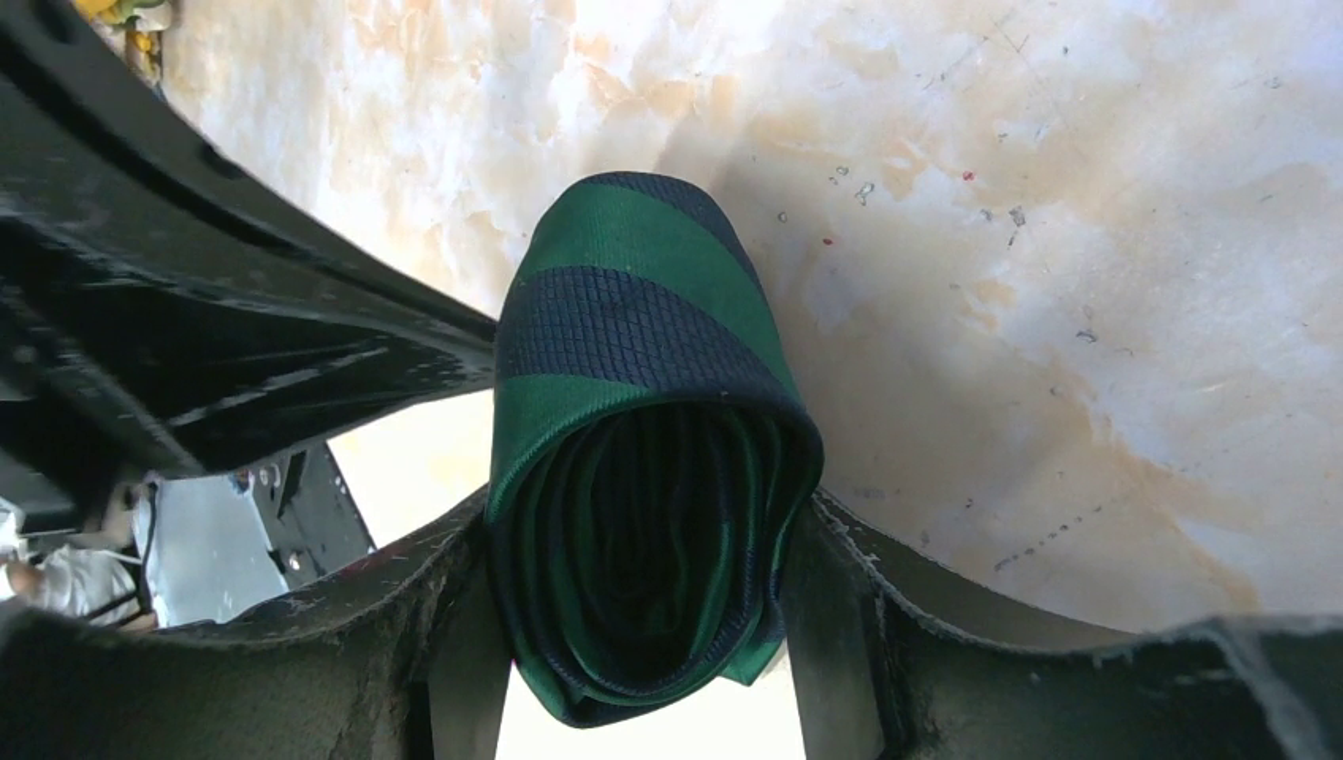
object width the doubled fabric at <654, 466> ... 2 inches
